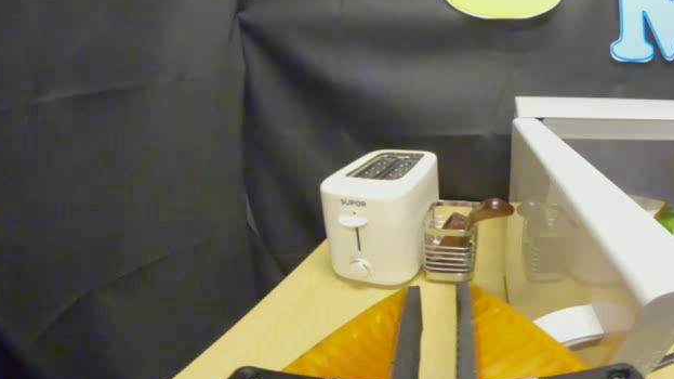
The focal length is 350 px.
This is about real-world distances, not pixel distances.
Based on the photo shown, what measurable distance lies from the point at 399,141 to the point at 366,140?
0.264 feet

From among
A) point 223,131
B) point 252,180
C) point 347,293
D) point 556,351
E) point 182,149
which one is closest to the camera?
point 556,351

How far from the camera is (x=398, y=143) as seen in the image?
2.534 feet

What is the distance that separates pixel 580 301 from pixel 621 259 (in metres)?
0.05

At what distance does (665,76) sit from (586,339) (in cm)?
83.0

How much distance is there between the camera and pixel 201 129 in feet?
2.44

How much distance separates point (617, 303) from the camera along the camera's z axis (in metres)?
0.09

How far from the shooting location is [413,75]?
69.8 cm

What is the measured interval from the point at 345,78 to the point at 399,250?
47.8 centimetres

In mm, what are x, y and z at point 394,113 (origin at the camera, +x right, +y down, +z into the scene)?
(125, -193, 746)

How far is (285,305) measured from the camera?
0.47 m

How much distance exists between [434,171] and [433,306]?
0.27m

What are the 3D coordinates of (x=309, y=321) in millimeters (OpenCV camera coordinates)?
(-46, 198, 434)

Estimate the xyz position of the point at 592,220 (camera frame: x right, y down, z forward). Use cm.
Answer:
(11.2, 2.1, 12.5)

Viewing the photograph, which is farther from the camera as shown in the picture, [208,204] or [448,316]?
[208,204]

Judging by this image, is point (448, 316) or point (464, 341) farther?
point (448, 316)

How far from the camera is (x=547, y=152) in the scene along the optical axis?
0.23 metres

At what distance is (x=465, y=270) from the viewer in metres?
0.47

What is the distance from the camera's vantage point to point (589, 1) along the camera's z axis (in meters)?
0.50

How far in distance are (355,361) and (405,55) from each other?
72.2 cm

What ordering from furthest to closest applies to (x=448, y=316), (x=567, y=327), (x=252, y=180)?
(x=252, y=180) → (x=448, y=316) → (x=567, y=327)

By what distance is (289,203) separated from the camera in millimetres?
962
